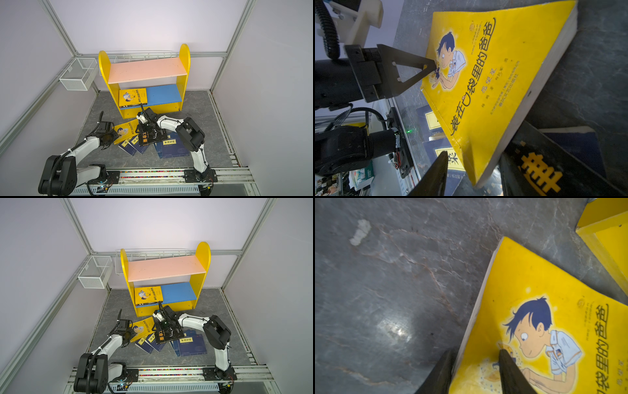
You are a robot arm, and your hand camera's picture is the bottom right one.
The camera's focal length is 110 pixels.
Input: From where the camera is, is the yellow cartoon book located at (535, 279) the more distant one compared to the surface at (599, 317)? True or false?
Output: false
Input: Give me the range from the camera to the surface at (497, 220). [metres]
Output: 0.097 metres
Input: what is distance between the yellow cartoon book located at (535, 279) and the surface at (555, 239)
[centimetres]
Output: 5.8 centimetres
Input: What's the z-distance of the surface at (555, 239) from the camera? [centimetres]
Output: 11.9 centimetres
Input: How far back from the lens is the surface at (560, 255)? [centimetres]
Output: 12.4 centimetres
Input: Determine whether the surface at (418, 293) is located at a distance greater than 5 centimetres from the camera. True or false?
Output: true
